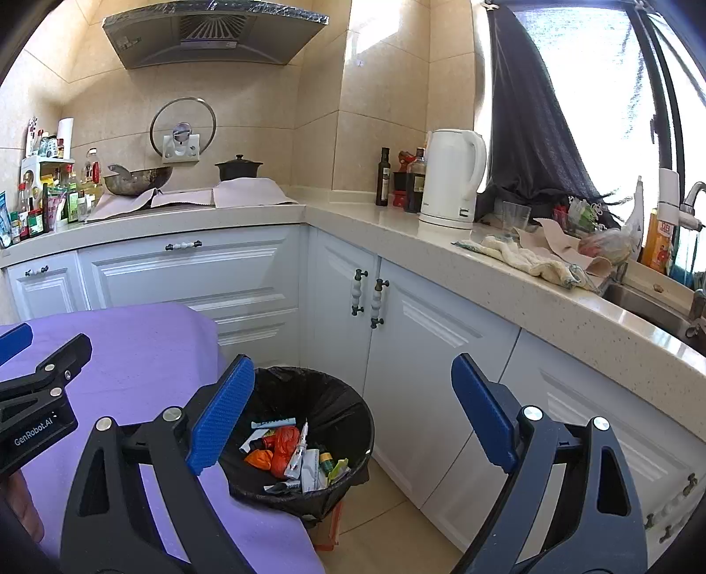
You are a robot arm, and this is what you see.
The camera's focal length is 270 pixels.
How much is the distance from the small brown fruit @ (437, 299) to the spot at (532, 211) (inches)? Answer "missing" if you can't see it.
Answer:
missing
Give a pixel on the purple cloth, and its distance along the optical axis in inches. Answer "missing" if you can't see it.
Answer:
(132, 353), 13.1 inches
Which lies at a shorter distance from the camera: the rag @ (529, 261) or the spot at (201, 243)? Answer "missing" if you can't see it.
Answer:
the rag @ (529, 261)
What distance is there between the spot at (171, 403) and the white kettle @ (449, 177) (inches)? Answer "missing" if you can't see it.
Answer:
28.7 inches
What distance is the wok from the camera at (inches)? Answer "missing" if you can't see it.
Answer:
26.5 inches
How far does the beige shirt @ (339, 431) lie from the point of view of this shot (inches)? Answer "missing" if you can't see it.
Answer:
missing
